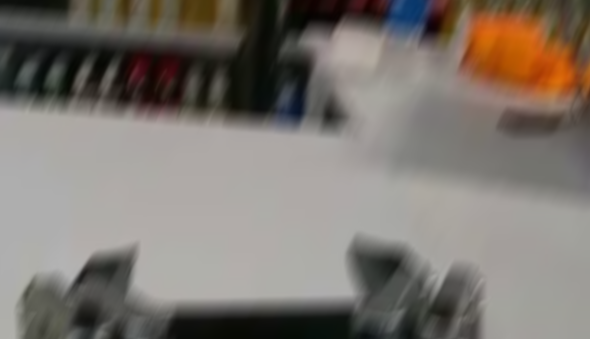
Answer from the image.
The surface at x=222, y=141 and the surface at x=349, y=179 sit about 15.3cm from each other.
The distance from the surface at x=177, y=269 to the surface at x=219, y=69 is 119.8cm.
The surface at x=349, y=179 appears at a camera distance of 58.4cm.
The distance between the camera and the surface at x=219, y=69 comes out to 153.7cm.
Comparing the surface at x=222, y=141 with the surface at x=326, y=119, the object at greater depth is the surface at x=326, y=119.
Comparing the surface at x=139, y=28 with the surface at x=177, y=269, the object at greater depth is the surface at x=139, y=28.
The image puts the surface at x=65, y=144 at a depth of 55.4cm.
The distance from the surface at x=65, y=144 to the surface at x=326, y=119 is 83.3cm.
